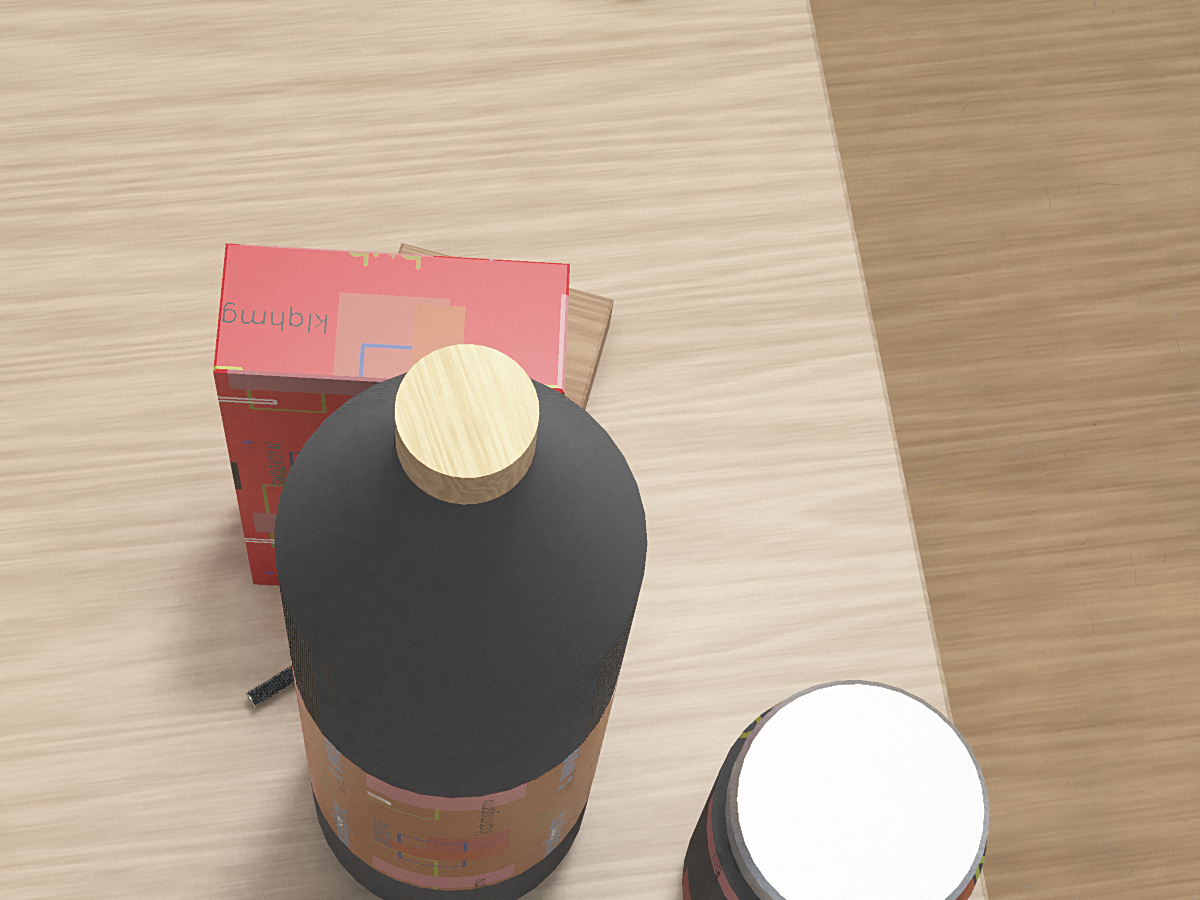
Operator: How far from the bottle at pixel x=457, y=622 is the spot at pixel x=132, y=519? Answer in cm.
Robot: 30.3 centimetres
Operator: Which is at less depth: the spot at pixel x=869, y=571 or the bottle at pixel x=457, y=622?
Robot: the bottle at pixel x=457, y=622
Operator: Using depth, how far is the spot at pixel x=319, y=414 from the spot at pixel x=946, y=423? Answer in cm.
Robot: 95.2 centimetres
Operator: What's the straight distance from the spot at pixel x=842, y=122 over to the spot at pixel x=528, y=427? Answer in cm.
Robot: 118.0 centimetres
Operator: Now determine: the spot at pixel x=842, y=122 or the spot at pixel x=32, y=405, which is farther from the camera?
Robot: the spot at pixel x=842, y=122
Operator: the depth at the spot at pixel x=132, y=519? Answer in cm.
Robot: 85.3 centimetres
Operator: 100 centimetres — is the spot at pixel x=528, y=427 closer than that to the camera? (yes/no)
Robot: yes
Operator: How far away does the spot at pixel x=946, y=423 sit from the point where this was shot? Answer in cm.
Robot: 161.3 centimetres
